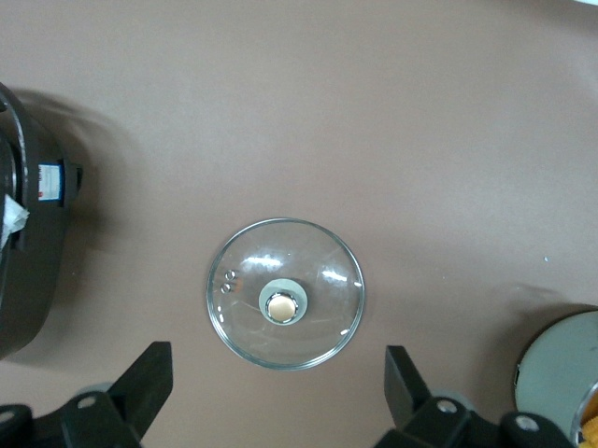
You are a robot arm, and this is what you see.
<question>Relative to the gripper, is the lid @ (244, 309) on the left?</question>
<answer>yes</answer>
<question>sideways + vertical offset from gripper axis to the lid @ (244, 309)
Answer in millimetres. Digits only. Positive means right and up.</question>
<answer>-80, -99</answer>
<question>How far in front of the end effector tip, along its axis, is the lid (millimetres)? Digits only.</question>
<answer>392</answer>
